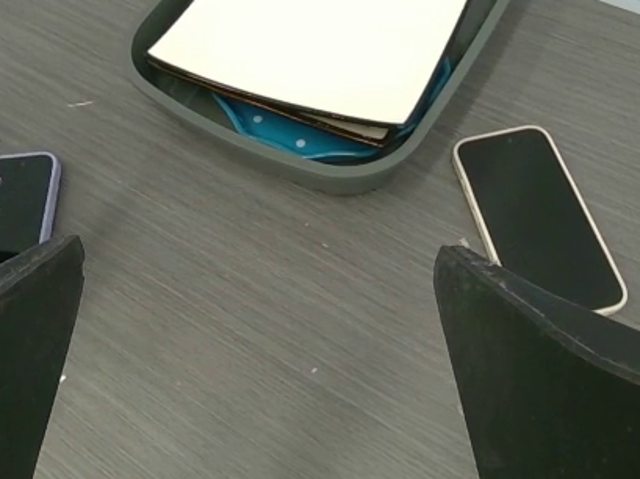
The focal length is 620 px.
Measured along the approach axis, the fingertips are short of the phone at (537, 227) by 6.7 in.
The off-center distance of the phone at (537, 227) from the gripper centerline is 7.5 in to the right.
